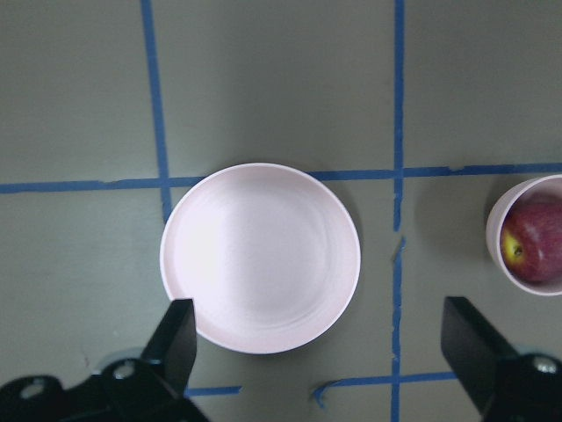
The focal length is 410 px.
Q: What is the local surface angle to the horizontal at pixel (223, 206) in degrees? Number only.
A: 12
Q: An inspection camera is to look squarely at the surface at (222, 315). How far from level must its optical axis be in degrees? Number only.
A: 59
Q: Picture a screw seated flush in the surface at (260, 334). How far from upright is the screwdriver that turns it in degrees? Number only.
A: 49
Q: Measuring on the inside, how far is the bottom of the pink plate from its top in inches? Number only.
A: 1.0
